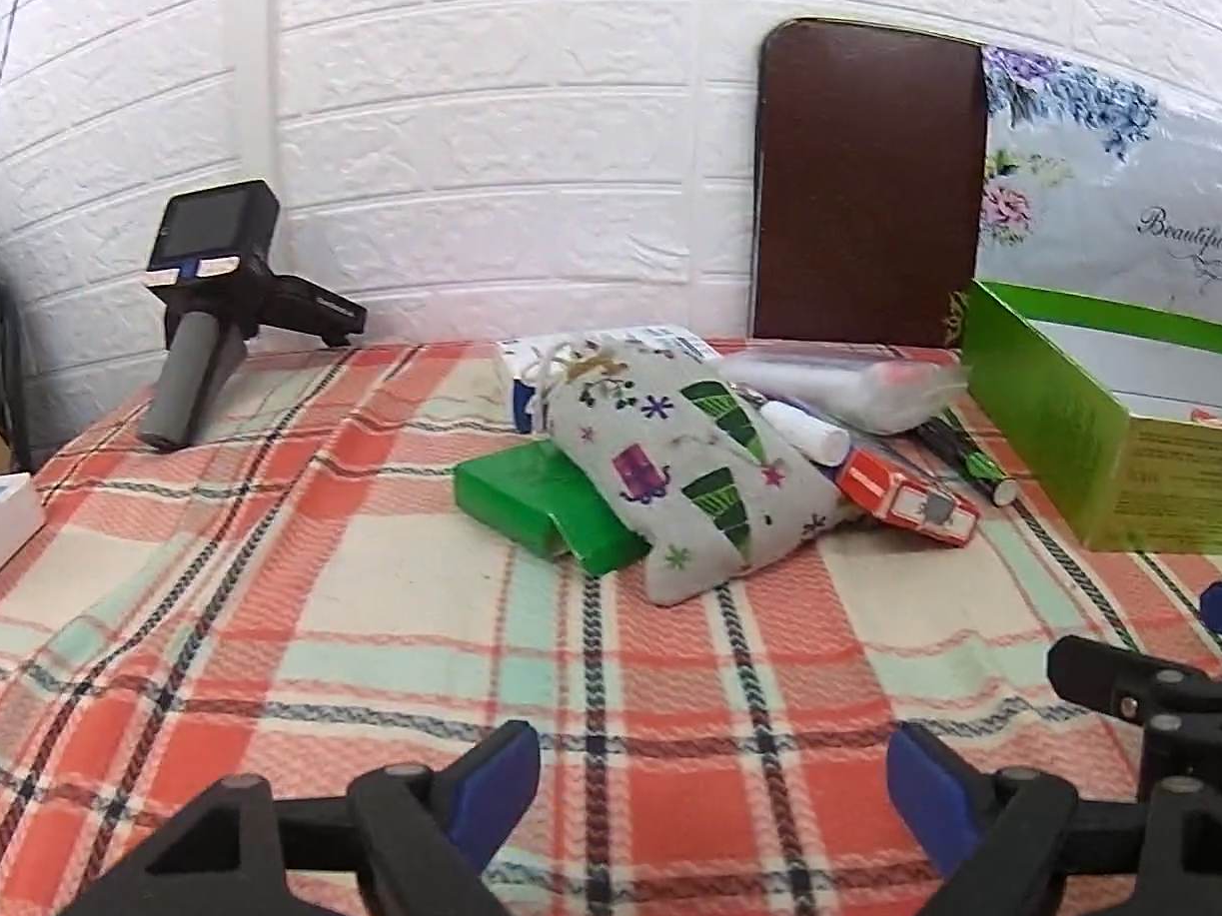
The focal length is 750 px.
> The gripper's maximum opening is 4 centimeters. Is the printed fabric pouch too wide to go between the fingers?
Options: No | Yes
Yes
> Is the plaid cloth at pixel column 282, row 599 sitting left or right of the small green box at pixel column 1170, row 433 in the photo?
Options: left | right
left
> Toward the small green box at pixel column 1170, row 433: must the printed fabric pouch shift left or right in the frame?
Options: left | right
right
> In the image, should the plaid cloth at pixel column 282, row 599 move up or down to reach the small green box at pixel column 1170, row 433?
Options: down | up
up
